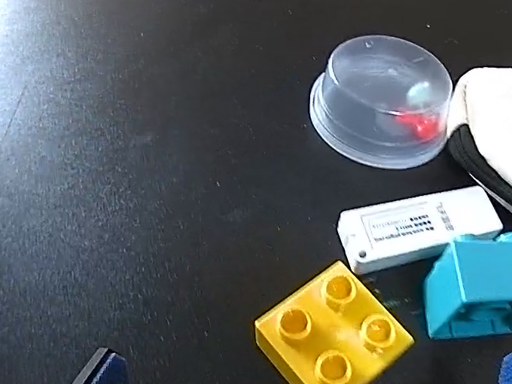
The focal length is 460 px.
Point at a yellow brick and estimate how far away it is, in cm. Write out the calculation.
Pixel: (333, 348)
Endpoints: (292, 294), (370, 383)
Size in the image = √((370 − 292)² + (383 − 294)²) = 118 px
Physical size ≈ 3.2 cm
Depth = focal length × physical size / size in the image = 460 × 3.2 / 118 = 12.5 cm
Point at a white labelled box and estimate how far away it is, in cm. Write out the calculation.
Pixel: (420, 227)
Endpoints: (412, 198), (427, 257)
Size in the image = √((427 − 412)² + (257 − 198)²) = 61 px
Physical size ≈ 2.1 cm
Depth = focal length × physical size / size in the image = 460 × 2.1 / 61 = 15.8 cm
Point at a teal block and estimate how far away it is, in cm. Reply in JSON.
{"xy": [488, 291], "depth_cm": 11.8}
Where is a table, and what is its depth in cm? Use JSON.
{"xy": [175, 80], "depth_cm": 19.4}
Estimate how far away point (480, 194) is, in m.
0.161
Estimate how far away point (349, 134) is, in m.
0.172
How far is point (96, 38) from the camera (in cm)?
20.9
